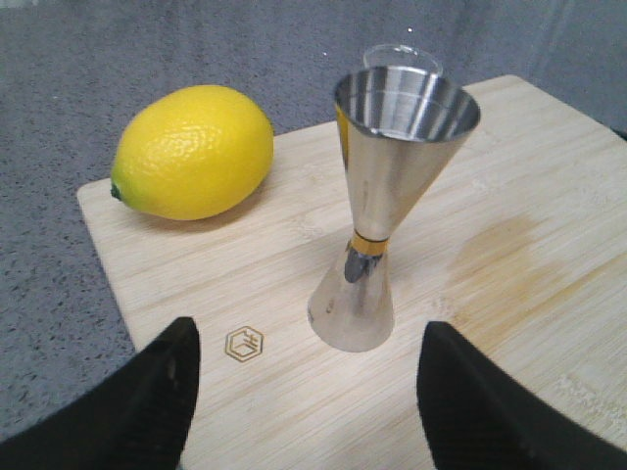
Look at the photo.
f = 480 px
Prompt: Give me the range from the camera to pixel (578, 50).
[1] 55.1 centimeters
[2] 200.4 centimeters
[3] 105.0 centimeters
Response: 1

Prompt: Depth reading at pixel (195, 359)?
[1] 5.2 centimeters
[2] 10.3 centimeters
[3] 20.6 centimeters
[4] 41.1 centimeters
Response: 2

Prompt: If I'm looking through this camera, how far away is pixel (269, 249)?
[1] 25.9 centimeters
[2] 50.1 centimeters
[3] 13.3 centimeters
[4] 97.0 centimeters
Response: 1

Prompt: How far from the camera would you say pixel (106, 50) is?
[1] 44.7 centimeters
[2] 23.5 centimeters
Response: 1

